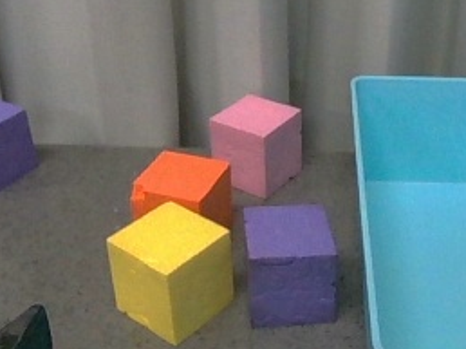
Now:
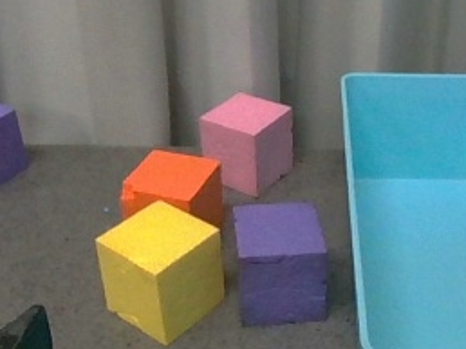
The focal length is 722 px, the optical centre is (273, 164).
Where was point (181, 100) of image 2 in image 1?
[191, 101]
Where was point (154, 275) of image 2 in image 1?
[164, 276]
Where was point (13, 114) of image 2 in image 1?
[23, 114]
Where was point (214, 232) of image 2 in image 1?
[224, 233]
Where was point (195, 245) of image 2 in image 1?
[206, 246]
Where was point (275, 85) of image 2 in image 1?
[284, 88]
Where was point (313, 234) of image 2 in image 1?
[323, 236]
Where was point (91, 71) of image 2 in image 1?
[101, 71]
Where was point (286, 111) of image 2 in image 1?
[295, 113]
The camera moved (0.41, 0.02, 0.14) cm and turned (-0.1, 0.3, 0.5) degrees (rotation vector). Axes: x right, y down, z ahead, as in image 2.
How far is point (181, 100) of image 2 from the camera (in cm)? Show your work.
Match in image 1: (191, 101)
Lens distortion: small
With the camera's turn undone = (191, 101) rotated by (0.1, -0.3, -0.5) degrees = (187, 100)
Parallax in x = 187 − 181 = 6 px, too small to triangulate
Depth by eye ≈ 71.9 cm
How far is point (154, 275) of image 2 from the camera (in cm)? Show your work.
Match in image 1: (164, 276)
Lens distortion: small
With the camera's turn undone = (164, 276) rotated by (0.1, -0.3, -0.5) degrees = (161, 276)
Parallax in x = 161 − 154 = 7 px, too small to triangulate
Depth by eye ≈ 44.2 cm
